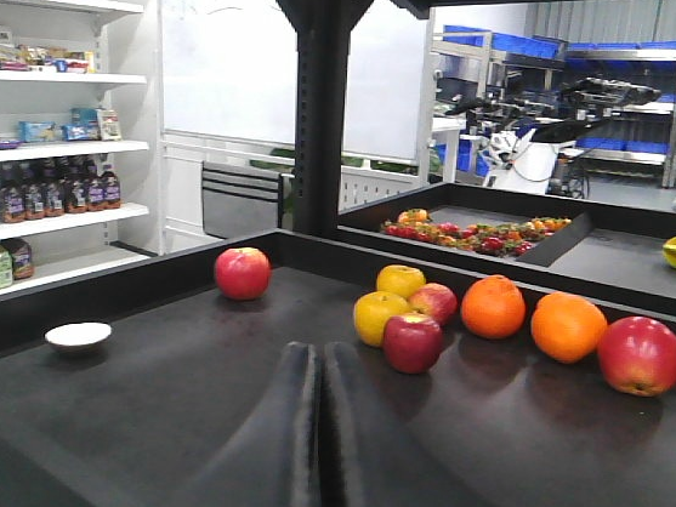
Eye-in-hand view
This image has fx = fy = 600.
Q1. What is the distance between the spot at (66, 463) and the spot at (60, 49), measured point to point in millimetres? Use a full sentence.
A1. Between the spot at (66, 463) and the spot at (60, 49), the distance is 2602mm.

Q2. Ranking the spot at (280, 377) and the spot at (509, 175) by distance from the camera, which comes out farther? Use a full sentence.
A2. As for the spot at (280, 377) and the spot at (509, 175), the farther away is the spot at (509, 175).

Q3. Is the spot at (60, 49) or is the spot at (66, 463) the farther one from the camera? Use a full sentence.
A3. Checking the spot at (60, 49) against the spot at (66, 463), the farther from the camera turns out to be the spot at (60, 49).

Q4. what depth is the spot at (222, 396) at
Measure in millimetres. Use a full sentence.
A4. Looking through the camera, the spot at (222, 396) is about 710mm away.

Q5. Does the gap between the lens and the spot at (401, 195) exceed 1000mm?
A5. yep

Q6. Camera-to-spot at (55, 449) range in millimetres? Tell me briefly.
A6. The spot at (55, 449) lies at roughly 484mm from the camera.

